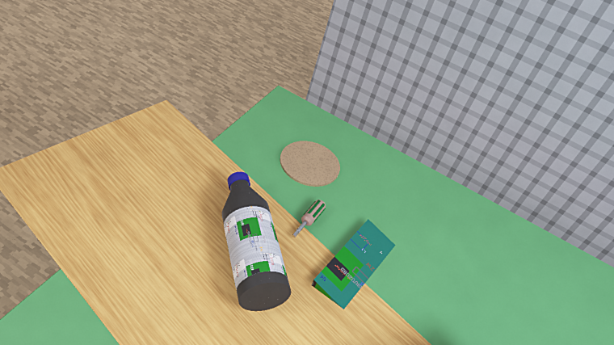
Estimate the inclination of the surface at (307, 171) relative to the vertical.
90 degrees
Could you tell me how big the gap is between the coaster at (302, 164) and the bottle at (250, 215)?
3.3 inches
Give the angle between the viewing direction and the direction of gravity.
46 degrees
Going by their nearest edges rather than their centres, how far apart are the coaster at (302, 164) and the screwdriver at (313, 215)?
1.5 inches
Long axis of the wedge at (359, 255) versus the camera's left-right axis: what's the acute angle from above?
55 degrees
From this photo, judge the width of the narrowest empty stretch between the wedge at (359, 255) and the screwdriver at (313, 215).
2.1 inches
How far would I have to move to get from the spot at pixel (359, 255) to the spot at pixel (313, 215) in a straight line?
3.3 inches
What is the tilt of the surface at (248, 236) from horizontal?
23 degrees
